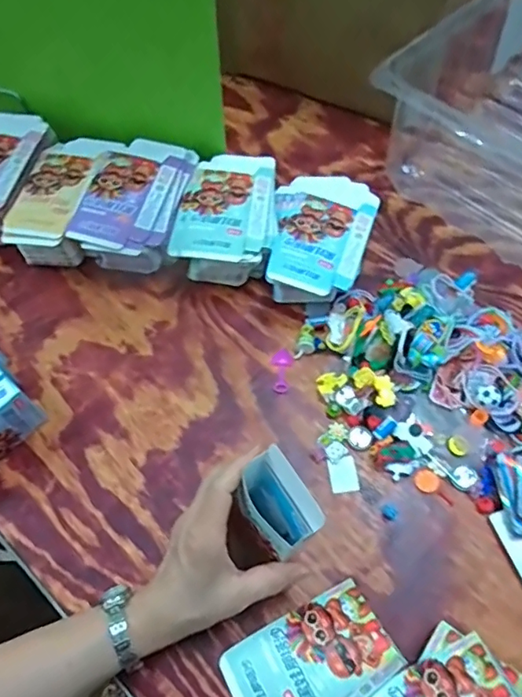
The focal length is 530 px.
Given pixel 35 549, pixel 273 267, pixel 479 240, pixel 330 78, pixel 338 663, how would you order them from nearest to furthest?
pixel 338 663 < pixel 35 549 < pixel 273 267 < pixel 479 240 < pixel 330 78

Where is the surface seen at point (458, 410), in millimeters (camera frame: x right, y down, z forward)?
(190, 59, 510)

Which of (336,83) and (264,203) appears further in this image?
(336,83)

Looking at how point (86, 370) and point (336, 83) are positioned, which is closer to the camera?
point (86, 370)

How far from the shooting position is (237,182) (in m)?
0.581

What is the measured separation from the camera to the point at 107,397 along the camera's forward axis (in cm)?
51.9

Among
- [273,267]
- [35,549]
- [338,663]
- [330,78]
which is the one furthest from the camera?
[330,78]

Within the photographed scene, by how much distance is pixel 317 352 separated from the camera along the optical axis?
21.37 inches

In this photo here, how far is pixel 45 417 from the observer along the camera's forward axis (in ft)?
1.689

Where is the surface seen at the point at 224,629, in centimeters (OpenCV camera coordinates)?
(-2.9, 22.5, 42.5)

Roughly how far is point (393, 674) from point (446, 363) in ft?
0.896

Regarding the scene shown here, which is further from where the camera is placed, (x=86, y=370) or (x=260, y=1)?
(x=260, y=1)

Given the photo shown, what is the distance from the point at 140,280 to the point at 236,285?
10.8 cm

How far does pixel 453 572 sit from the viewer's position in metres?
0.444

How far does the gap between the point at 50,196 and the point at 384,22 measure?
1.498 feet

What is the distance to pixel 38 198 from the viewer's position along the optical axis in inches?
22.69

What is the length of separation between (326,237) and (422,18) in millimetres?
328

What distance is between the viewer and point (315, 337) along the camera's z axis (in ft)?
1.807

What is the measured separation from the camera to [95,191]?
567 mm

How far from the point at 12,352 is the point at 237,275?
0.817ft

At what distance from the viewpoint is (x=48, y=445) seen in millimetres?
499

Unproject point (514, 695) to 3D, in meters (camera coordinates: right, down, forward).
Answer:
(0.160, 0.219, 0.335)

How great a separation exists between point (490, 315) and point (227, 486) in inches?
13.57
